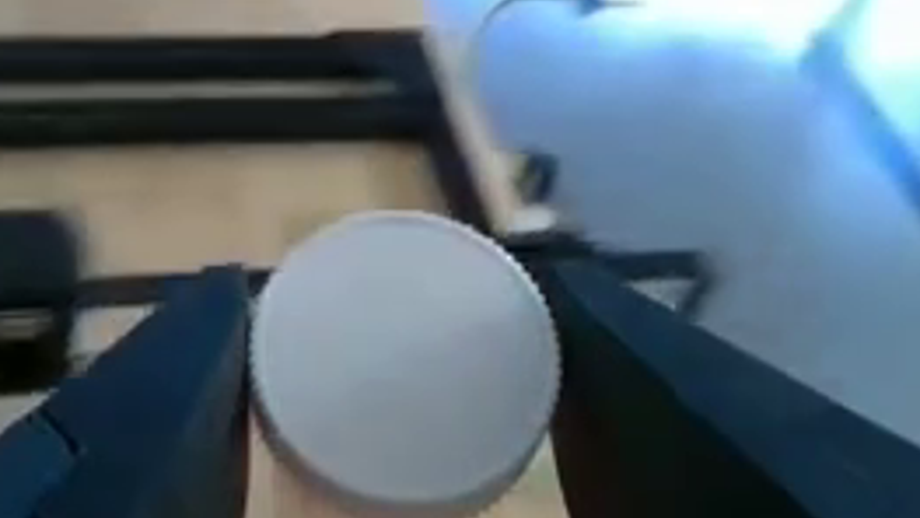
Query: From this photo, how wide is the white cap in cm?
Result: 2.6 cm or so.
